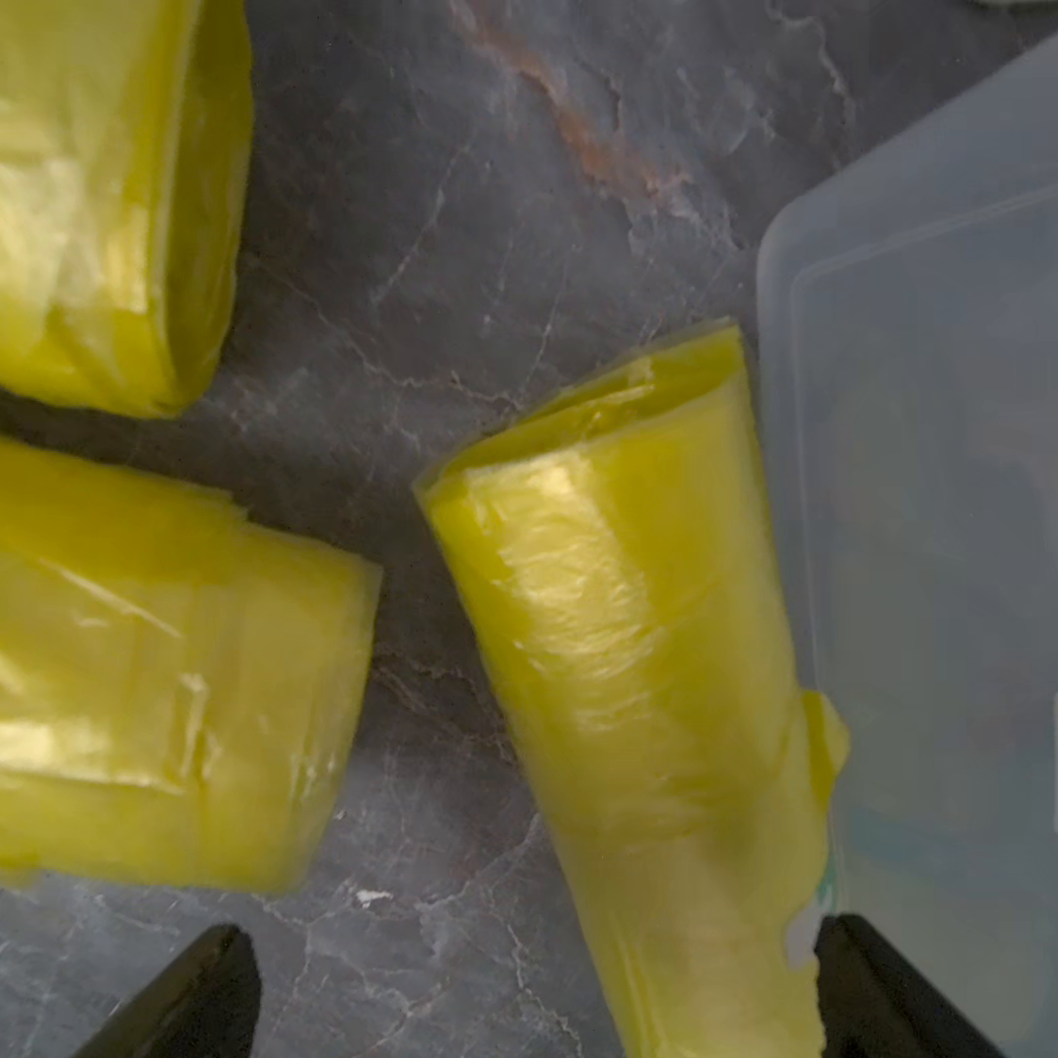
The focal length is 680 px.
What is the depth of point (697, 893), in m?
0.107
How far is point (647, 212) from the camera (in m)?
0.133
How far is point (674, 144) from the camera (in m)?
0.132
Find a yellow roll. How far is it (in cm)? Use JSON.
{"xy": [601, 514], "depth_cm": 9.1}
